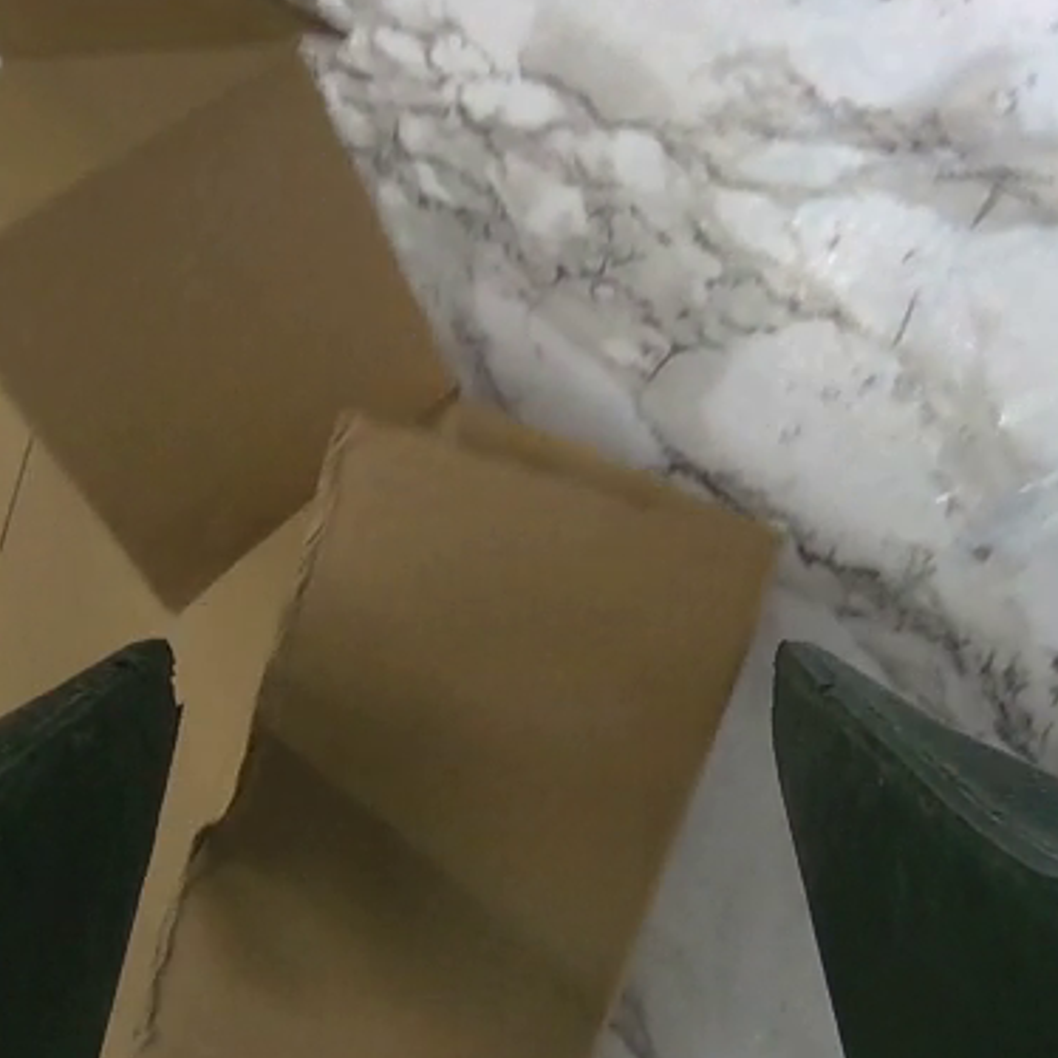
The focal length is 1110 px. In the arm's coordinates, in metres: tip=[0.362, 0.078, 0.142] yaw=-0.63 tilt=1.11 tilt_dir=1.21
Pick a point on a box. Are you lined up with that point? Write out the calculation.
Box: at (125, 394)
Where the gripper would land, going straight down: (471, 668)
Error right in the picture: about -0.040 m
Error up in the picture: about 0.038 m
Picture right, in the arm's axes = (cos(yaw), sin(yaw)) = (cos(-0.63), sin(-0.63)) = (0.808, -0.589)
Picture up, in the arm's axes = (-sin(yaw), cos(yaw)) = (0.589, 0.808)
Move = error right * picture right + error up * picture up = -0.040 * (0.808, -0.589) + 0.038 * (0.589, 0.808) = (-0.010, 0.054) m
Target = tip + move = (0.362, 0.078) + (-0.010, 0.054) = (0.352, 0.132) m
Length of the move = sqrt((-0.010)^2 + 0.054^2) = 0.055 m
Lined up (within 0.02 m)? 0.055 >= 0.02, so no
